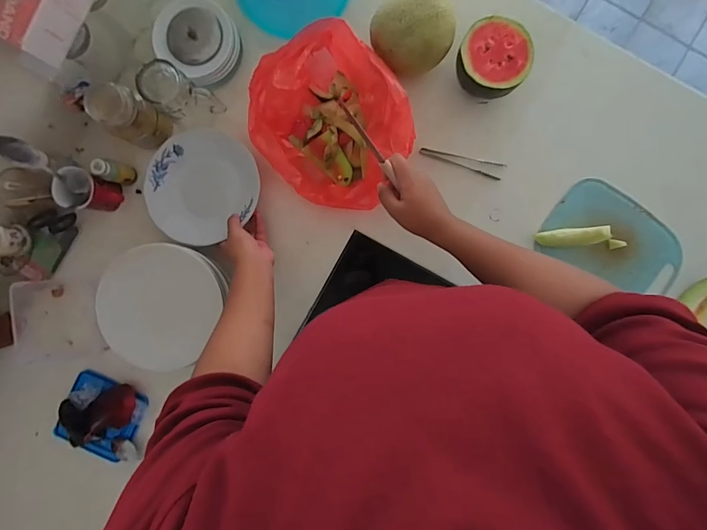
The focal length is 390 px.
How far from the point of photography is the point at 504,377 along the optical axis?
234mm

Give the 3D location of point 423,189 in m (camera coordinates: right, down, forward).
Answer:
(0.093, -0.100, 0.512)

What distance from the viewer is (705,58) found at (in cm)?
151.8

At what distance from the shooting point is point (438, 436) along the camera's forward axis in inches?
8.57

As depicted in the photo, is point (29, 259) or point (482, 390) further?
point (29, 259)

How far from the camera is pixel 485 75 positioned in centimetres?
60.2

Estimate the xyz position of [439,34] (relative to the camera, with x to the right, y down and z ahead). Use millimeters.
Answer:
(129, -347, 580)

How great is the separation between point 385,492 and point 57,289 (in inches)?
29.94

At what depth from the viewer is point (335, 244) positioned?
2.299ft

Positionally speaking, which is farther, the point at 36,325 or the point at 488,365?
the point at 36,325

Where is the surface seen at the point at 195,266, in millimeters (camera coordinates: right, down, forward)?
(-249, 3, 606)

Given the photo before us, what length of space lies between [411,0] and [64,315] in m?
0.807

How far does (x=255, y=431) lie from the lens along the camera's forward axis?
235 millimetres

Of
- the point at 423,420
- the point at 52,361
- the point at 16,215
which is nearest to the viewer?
the point at 423,420

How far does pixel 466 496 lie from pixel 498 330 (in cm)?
11.2

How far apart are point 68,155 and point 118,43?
21.4 cm

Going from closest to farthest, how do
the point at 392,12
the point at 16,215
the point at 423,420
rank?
1. the point at 423,420
2. the point at 392,12
3. the point at 16,215

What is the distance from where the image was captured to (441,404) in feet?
0.756

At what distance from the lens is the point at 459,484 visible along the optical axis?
0.198m

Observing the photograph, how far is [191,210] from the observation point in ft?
2.238

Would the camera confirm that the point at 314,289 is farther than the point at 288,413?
Yes

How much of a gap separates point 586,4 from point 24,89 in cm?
180.6
